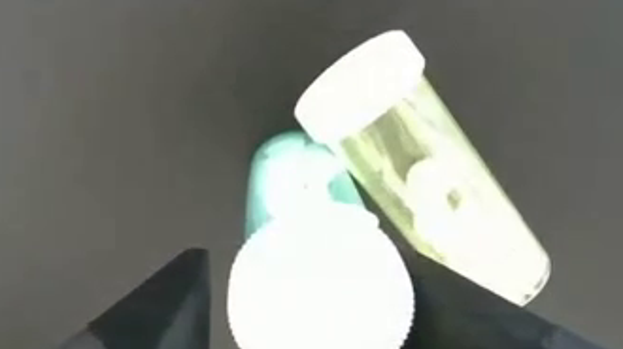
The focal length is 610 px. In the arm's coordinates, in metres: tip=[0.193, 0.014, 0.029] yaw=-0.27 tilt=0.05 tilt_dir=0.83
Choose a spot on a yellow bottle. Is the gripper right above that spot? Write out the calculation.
Yellow bottle: at (435, 166)
Spot straight below the gripper: (297, 278)
Offset right in the image ≈ 0.030 m
Offset up in the image ≈ 0.015 m
Image right, in the arm's axes = (cos(yaw), sin(yaw)) = (cos(-0.27), sin(-0.27)) = (0.964, -0.267)
Image up, in the arm's axes = (-sin(yaw), cos(yaw)) = (0.267, 0.964)
Move = offset right × image right + offset up × image up = 0.030 × (0.964, -0.267) + 0.015 × (0.267, 0.964) = (0.033, 0.006) m
New position = tip + move = (0.193, 0.014) + (0.033, 0.006) = (0.226, 0.020) m
Distance to move = √(0.033² + 0.006²) = 0.034 m
Lined up (within 0.02 m)? 0.034 ≥ 0.02, so no
